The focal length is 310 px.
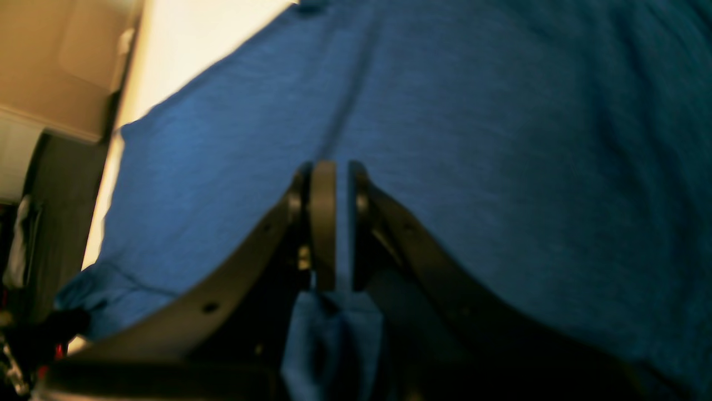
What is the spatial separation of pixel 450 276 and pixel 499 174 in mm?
117

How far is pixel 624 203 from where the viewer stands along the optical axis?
133mm

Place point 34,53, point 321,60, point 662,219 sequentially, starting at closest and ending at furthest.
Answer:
1. point 662,219
2. point 321,60
3. point 34,53

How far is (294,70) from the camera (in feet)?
0.91

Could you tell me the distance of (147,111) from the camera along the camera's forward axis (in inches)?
18.22

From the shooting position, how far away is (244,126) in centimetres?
30.5

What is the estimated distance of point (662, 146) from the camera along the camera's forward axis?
13.0 centimetres

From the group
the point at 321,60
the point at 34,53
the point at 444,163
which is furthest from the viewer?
the point at 34,53

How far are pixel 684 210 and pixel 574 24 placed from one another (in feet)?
0.34

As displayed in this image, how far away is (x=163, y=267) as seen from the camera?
1.095ft

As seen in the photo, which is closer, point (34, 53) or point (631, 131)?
point (631, 131)

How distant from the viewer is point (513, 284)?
14.9cm

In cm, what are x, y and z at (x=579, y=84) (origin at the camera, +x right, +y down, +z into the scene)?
(11.2, -5.8, 15.1)

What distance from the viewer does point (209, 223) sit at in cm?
30.1

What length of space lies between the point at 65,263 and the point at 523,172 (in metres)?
0.74

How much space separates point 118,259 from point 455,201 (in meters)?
0.45

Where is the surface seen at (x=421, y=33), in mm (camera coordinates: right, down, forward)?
(46, -116, 210)

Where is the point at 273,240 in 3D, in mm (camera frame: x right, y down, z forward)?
(-21, 10, 78)

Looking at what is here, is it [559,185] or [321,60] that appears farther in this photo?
[321,60]

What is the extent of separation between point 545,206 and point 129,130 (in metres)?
0.58

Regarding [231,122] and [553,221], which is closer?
[553,221]

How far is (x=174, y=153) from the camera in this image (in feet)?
1.24

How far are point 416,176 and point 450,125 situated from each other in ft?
0.12
